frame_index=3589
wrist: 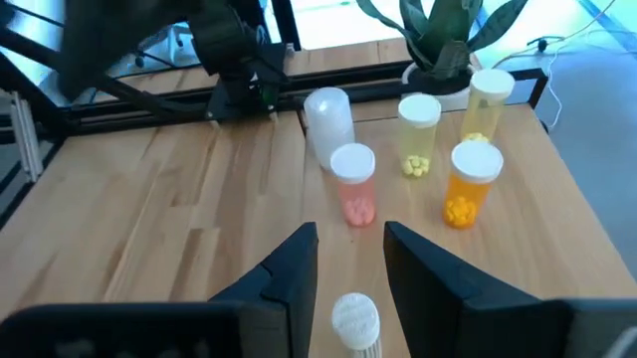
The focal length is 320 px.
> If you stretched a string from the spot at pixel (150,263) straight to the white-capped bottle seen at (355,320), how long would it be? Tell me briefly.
Roughly 37.3cm in a straight line.
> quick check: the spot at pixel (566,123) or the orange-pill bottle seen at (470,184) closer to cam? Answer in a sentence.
The nearer one is the orange-pill bottle seen at (470,184).
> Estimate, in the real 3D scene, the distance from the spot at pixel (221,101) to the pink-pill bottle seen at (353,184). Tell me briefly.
Just about 44.0cm.
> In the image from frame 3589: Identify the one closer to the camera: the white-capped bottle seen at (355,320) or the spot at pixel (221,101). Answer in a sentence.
I'd say the white-capped bottle seen at (355,320).
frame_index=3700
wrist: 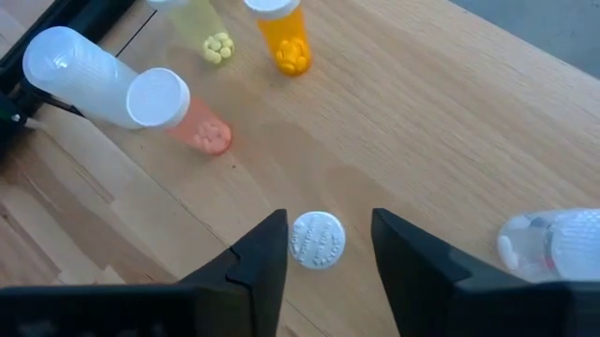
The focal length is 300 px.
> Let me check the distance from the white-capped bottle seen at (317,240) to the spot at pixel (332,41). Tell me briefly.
Roughly 13.9cm in a straight line.
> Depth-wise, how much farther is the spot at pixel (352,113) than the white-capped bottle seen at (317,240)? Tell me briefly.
Just about 7.9cm.
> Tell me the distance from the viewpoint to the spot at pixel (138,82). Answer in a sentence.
The depth is 12.8cm.
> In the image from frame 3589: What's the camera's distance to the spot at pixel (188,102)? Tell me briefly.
60.7cm.
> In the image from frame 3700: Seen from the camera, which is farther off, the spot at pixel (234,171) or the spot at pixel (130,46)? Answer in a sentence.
The spot at pixel (130,46), it's more distant.
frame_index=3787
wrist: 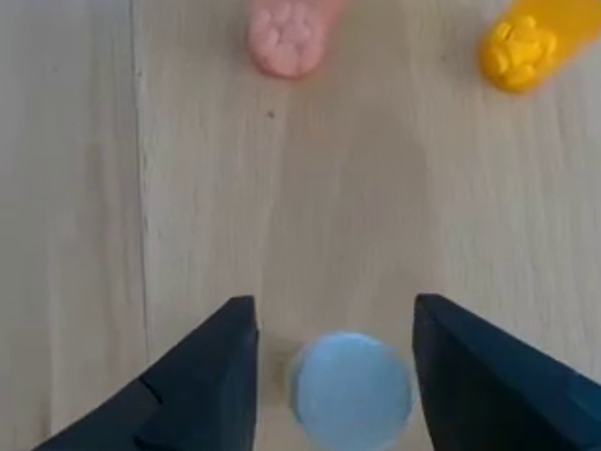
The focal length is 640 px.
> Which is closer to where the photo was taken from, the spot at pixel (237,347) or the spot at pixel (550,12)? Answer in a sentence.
The spot at pixel (237,347) is nearer the lens.
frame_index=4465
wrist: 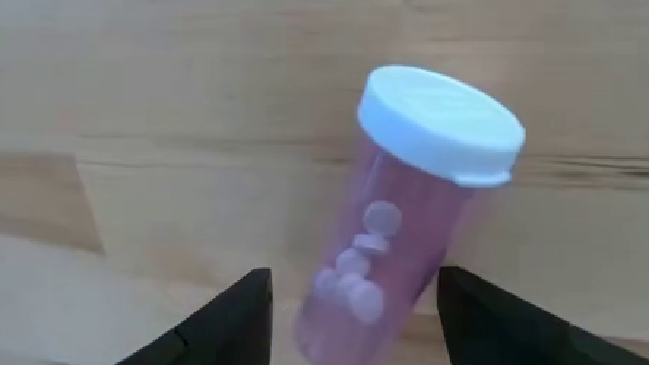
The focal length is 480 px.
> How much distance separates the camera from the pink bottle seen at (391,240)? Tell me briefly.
Estimated at 8.7cm.
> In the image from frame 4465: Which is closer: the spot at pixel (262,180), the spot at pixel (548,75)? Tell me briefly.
The spot at pixel (548,75), it seems.
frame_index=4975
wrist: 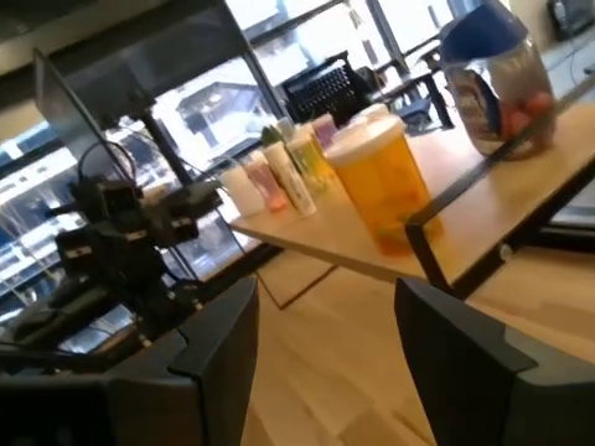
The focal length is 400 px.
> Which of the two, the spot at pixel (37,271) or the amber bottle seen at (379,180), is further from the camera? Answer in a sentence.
It would be the spot at pixel (37,271).
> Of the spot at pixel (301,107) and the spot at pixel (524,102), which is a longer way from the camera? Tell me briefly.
The spot at pixel (301,107), by depth.
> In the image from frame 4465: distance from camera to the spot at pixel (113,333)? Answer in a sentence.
Its depth is about 14.3cm.
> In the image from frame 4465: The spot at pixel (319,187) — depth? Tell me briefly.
Roughly 10.3cm from the viewpoint.
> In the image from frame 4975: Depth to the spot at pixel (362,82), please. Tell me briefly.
Somewhere near 268.2cm.
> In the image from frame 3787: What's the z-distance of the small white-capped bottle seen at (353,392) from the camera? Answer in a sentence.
I'd estimate 10.2cm.
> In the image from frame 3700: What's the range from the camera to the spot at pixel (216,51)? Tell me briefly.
Depth: 19.2cm.
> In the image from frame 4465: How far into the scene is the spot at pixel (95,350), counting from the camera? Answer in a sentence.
The spot at pixel (95,350) sits about 15.0cm away.
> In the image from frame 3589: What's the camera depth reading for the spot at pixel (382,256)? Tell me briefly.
About 21.8cm.
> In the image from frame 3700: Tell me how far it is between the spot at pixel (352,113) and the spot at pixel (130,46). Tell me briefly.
Straight line: 16.2cm.
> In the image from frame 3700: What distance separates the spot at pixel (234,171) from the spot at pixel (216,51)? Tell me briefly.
Looks like 7.9cm.
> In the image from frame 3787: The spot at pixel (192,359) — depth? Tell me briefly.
Roughly 7.9cm from the viewpoint.
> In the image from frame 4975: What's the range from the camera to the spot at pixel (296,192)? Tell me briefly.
Looks like 38.4cm.
